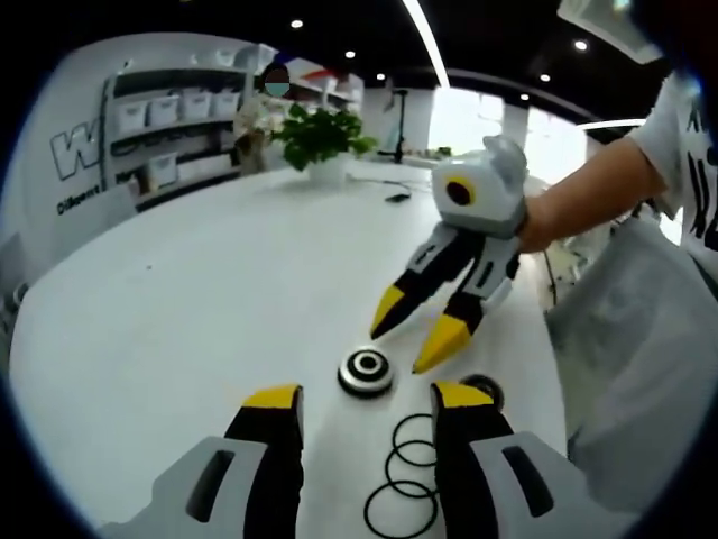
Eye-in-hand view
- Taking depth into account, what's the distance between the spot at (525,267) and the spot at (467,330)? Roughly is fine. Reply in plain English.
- I get 309 mm.
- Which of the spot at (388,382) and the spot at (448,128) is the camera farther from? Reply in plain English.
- The spot at (448,128) is further.
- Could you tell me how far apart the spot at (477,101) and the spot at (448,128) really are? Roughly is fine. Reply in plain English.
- 1003 mm or so.
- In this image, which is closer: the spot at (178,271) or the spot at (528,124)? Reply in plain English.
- The spot at (178,271) is closer to the camera.
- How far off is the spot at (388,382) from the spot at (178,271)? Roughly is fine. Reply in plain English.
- Best guess: 335 mm.
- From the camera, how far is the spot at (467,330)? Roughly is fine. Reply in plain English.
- Maybe 153 mm.
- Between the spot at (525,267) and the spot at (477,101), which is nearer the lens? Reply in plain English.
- The spot at (525,267), I think.
